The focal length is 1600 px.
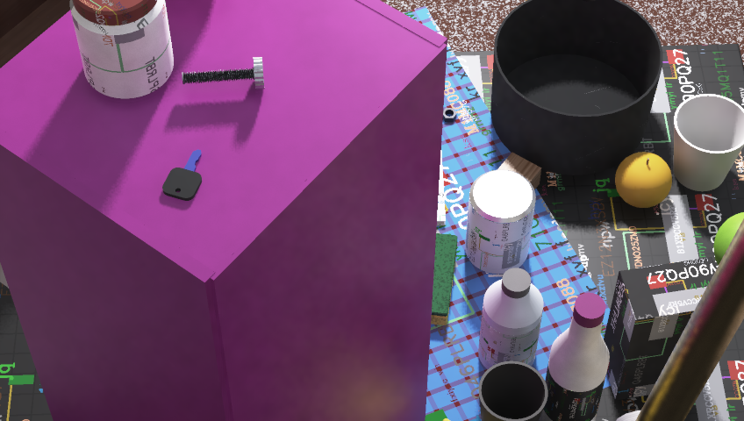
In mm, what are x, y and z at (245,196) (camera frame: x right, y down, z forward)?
(-92, -10, 1155)

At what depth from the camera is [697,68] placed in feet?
6.65

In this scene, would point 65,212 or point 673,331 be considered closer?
point 65,212

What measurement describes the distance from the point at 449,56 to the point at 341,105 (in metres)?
0.85

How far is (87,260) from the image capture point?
1.23 m

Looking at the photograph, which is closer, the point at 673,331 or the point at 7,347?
the point at 673,331

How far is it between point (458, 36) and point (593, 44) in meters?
1.31

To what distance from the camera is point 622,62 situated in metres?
2.00

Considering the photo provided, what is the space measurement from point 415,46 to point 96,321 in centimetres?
34.8

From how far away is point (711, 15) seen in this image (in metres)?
3.35

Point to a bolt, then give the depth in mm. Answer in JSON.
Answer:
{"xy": [229, 74], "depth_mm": 1204}

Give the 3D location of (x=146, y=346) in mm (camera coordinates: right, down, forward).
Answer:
(-179, 108, 1273)

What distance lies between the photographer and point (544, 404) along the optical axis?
1.63 meters

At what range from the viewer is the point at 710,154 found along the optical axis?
183.6cm

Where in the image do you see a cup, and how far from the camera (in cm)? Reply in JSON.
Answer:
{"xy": [709, 132], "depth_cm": 192.3}

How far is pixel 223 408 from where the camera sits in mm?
1257

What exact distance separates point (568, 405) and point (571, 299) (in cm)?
20.5

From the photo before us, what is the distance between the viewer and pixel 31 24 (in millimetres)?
1450

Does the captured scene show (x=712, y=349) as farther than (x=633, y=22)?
No
